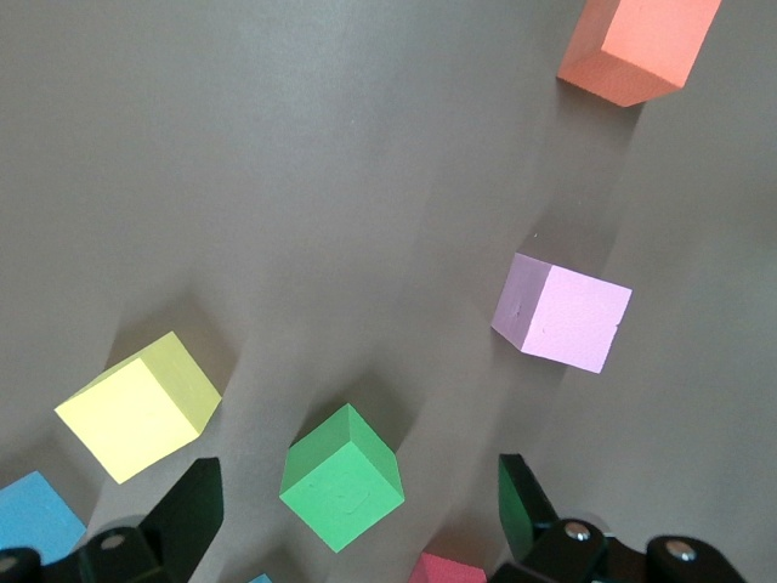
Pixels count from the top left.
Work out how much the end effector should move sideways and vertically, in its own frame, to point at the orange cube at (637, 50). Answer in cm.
Go 16.0 cm to the right and 19.1 cm up.

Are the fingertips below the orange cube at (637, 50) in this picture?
Yes.

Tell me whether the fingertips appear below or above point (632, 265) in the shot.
In the shot, the fingertips are below point (632, 265).

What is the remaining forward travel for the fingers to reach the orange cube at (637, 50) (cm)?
Looks like 13.7 cm.

